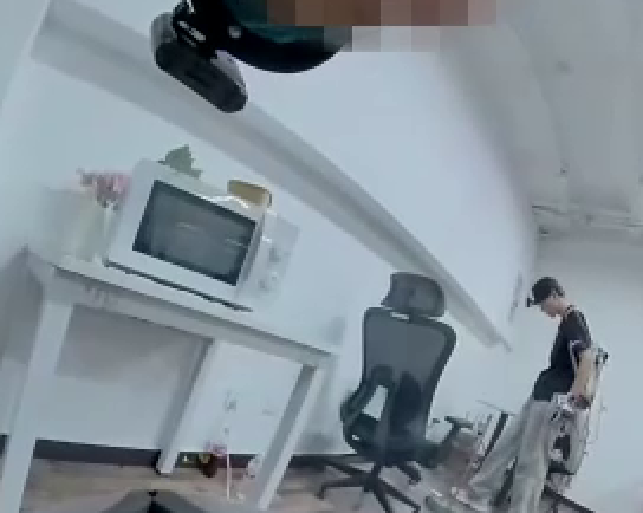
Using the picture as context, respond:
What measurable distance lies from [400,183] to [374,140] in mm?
312

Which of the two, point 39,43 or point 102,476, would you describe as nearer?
point 39,43

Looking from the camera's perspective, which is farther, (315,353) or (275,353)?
(315,353)

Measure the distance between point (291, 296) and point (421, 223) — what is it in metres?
1.011

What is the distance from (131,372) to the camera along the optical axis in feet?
3.649

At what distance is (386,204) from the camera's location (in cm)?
198.3

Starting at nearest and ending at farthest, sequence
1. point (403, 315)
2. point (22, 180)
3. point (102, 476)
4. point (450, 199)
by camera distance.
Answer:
point (22, 180)
point (102, 476)
point (403, 315)
point (450, 199)

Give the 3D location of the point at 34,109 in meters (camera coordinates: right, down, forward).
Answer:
(-0.798, -0.501, 0.823)

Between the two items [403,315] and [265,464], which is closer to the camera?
[265,464]

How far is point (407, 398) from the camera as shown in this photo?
1.748 m

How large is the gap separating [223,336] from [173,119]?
86.6 cm

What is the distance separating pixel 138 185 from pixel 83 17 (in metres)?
0.672

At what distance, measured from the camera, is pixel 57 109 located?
2.890 feet

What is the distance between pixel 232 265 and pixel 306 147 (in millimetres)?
854

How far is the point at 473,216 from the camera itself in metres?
2.994

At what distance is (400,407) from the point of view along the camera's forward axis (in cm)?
173.6

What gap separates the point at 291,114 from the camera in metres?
1.432

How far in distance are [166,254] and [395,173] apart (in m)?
1.550

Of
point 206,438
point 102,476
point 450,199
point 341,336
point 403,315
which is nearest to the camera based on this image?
point 102,476

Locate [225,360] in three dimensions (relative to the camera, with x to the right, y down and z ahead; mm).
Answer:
(-385, 442, 1455)

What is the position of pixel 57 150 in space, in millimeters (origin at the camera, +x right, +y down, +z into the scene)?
(-759, -373, 887)

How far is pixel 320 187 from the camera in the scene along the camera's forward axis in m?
1.801

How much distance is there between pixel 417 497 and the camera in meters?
2.178
